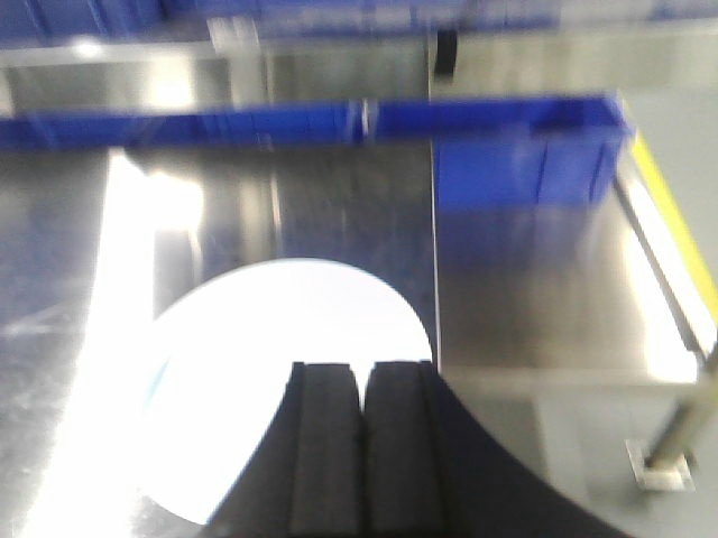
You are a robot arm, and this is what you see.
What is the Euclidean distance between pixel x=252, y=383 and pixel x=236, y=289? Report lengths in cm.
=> I'd say 7.3 cm.
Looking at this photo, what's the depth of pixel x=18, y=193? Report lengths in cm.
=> 55.0 cm, roughly.
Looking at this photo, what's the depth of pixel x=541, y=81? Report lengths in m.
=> About 0.499 m.
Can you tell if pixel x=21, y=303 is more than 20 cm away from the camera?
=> Yep
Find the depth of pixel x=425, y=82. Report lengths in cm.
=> Roughly 50.8 cm.
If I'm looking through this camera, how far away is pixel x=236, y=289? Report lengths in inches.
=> That's 15.5 in.
